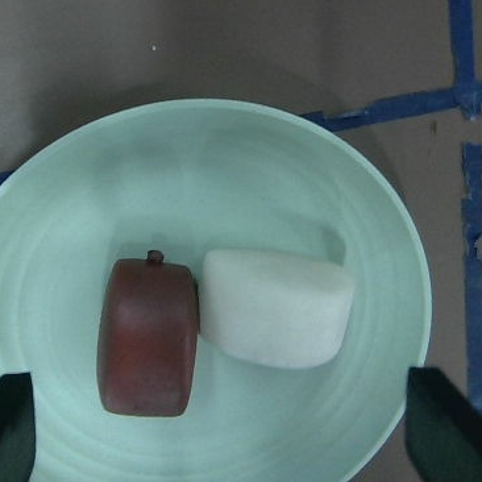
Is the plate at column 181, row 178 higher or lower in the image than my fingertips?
higher

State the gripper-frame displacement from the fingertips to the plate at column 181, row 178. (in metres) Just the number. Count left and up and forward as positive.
[+0.008, +0.043, +0.094]

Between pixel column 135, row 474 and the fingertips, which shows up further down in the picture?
pixel column 135, row 474

